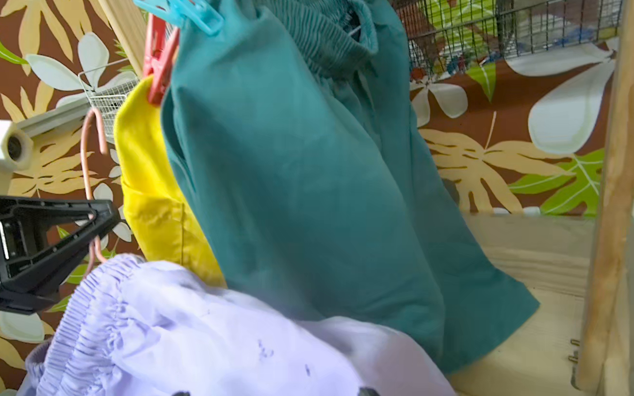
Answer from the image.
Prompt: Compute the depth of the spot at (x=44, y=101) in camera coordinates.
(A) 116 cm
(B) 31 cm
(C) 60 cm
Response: C

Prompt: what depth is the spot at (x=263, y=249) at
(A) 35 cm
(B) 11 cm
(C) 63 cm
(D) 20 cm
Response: D

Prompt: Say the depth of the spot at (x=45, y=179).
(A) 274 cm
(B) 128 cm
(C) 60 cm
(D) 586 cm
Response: C

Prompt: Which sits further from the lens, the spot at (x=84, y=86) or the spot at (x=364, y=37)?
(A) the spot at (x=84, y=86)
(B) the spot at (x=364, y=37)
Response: A

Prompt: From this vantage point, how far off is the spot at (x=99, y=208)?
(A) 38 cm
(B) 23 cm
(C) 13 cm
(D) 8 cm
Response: B

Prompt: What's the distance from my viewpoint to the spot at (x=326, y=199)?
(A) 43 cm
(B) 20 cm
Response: B

